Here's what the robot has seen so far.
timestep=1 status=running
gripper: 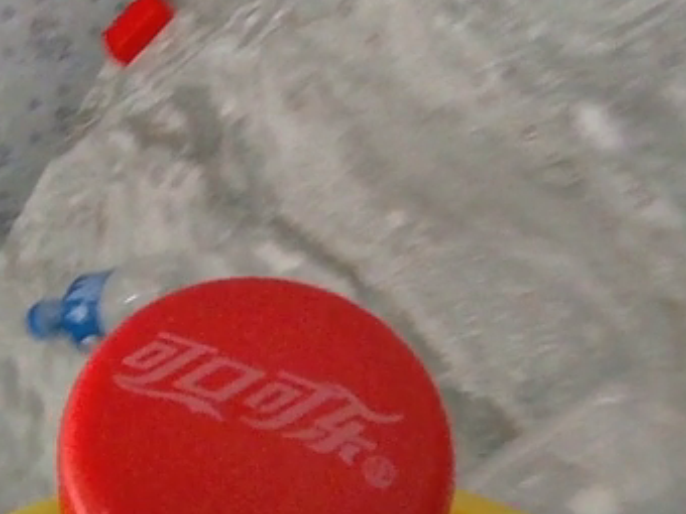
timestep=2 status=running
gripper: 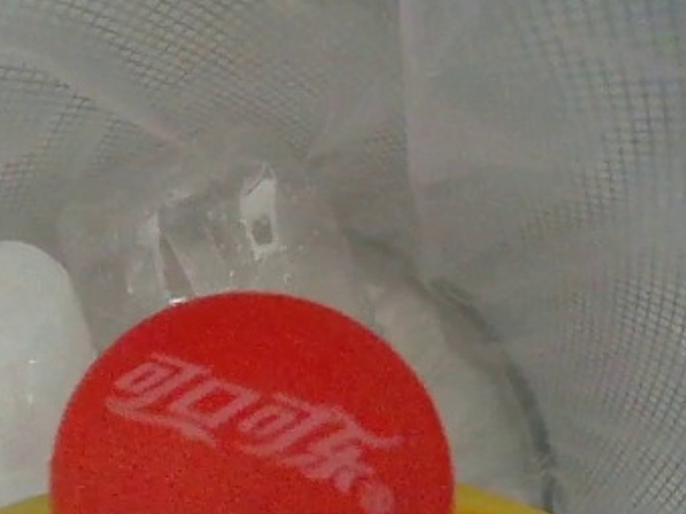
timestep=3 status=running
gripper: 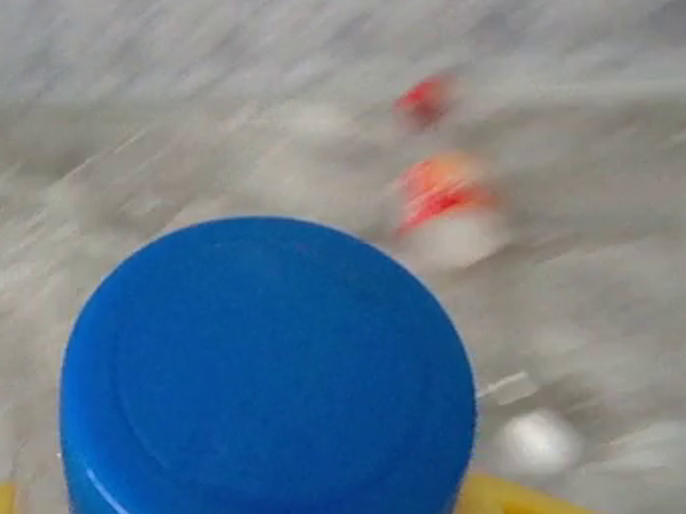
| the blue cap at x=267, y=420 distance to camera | 0.068 m |
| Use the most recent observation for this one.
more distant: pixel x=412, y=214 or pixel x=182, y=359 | pixel x=412, y=214 |
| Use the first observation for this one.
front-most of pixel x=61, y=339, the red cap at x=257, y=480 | the red cap at x=257, y=480 |
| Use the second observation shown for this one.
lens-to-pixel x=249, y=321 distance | 0.082 m |
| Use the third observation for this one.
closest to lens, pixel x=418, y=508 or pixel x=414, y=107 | pixel x=418, y=508 |
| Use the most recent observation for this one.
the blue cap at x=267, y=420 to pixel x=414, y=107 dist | 0.511 m |
